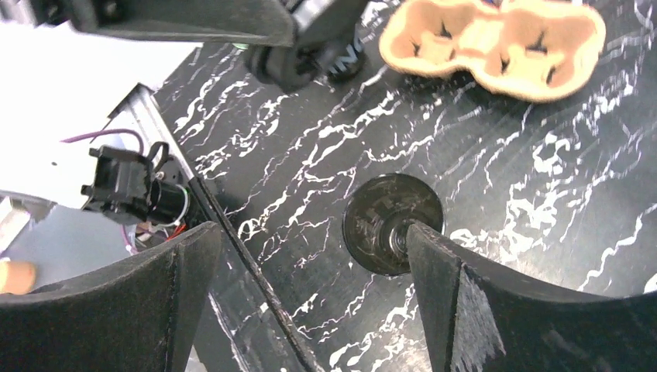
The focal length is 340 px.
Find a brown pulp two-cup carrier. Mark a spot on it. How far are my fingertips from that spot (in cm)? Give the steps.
Where the fingertips would meet: pixel (311, 229), depth ≈ 14.9 cm
Brown pulp two-cup carrier: pixel (528, 43), depth ≈ 36.4 cm
Ahead = object depth - fingertip depth = 36.4 - 14.9 = 21.5 cm
Right of the fingertips ≈ 22.6 cm
Down from the fingertips ≈ -17.8 cm
Total distance = sqrt(ahead^2 + right^2 + down^2) = sqrt(21.5^2 + 22.6^2 + (-17.8)^2) = 35.9 cm
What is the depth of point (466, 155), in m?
0.370
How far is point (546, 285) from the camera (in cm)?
7.9
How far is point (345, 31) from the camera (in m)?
0.189
